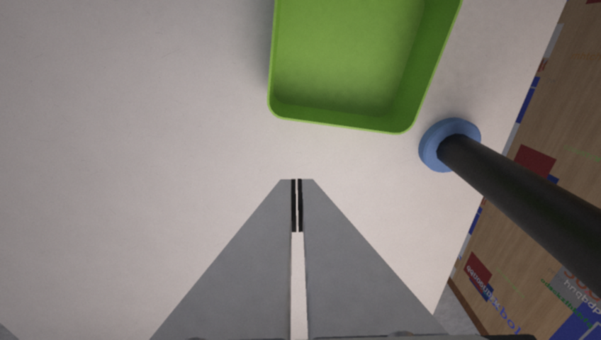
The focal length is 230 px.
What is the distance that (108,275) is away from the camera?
510 millimetres

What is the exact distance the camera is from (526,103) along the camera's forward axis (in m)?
0.580

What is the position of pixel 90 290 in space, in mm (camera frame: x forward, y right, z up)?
(531, -479, -274)

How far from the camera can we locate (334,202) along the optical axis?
1.429 ft

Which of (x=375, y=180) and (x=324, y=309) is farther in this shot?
(x=375, y=180)

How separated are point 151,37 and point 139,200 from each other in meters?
0.272

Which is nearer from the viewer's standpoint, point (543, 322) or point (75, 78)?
point (75, 78)

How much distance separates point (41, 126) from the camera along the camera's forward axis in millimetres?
350

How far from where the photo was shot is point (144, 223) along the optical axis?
1.458ft

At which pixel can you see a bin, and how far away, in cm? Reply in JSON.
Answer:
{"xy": [356, 60], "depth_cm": 31.8}

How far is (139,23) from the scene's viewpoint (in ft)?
0.960

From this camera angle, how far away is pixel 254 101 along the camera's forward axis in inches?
13.50

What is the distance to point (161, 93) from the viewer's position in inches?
13.11

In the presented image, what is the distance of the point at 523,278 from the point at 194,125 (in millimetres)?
858

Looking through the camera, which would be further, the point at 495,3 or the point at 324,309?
the point at 495,3

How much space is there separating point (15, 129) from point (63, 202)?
0.137 m

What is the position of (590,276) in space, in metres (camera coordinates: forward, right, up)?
(0.165, 0.206, -0.076)

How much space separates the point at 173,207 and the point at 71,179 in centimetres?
16.7
